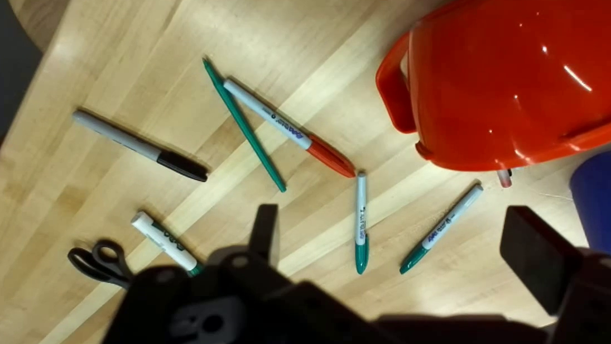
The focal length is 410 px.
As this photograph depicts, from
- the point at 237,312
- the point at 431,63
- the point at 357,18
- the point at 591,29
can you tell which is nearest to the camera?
the point at 237,312

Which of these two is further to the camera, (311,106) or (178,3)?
(311,106)

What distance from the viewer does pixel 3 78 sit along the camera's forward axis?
1.545 m

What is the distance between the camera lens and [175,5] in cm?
31.8

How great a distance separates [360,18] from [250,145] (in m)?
0.154

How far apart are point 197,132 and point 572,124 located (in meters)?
0.304

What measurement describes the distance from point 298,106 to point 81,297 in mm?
476

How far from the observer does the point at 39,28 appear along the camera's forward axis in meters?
0.735

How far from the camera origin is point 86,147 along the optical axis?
0.423 meters

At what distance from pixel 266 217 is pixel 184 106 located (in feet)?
0.853

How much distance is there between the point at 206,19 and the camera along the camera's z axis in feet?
1.052

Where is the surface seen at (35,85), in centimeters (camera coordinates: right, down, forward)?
(-24.9, -8.0, 38.6)

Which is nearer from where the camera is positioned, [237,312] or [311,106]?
[237,312]

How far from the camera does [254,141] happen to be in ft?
1.241

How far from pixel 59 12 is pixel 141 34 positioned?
490 millimetres

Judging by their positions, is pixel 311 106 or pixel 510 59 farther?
pixel 311 106

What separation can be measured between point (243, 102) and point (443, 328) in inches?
11.40

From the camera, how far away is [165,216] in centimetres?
46.9

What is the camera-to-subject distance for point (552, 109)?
0.612ft

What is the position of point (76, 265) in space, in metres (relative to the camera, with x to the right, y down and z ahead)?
(-0.292, 0.120, 0.530)

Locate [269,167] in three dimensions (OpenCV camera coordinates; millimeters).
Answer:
(-34, -4, 394)

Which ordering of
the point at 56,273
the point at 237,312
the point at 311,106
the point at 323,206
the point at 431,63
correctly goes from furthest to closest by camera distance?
the point at 56,273
the point at 323,206
the point at 311,106
the point at 431,63
the point at 237,312

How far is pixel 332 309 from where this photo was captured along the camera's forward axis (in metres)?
0.088
